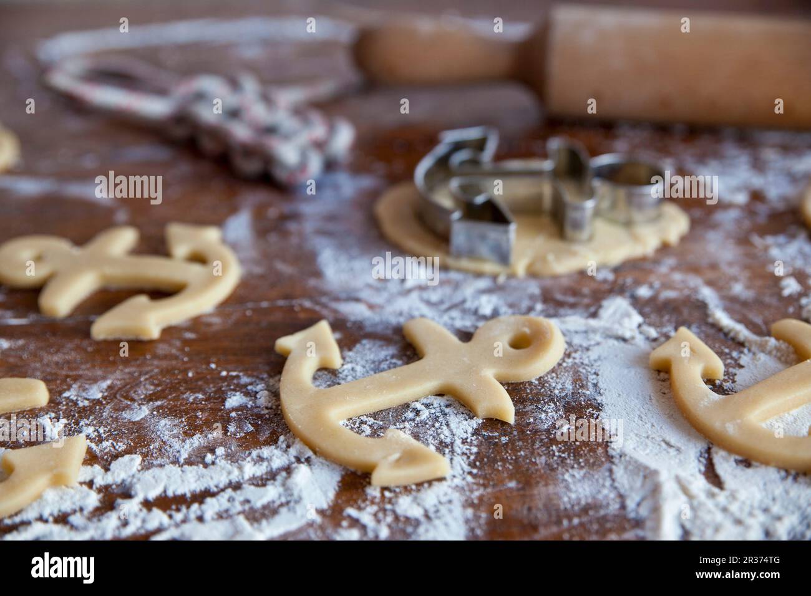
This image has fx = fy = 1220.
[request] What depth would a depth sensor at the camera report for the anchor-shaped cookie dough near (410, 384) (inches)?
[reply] 12.1
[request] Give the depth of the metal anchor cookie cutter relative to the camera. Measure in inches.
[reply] 14.9
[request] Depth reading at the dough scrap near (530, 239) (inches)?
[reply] 14.4
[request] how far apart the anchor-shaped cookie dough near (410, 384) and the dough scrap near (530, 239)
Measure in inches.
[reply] 3.2
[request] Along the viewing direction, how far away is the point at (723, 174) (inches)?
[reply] 16.1
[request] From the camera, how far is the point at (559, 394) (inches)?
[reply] 12.2
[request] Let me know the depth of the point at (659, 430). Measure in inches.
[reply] 11.7
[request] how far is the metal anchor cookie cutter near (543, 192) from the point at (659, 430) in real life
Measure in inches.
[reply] 4.1
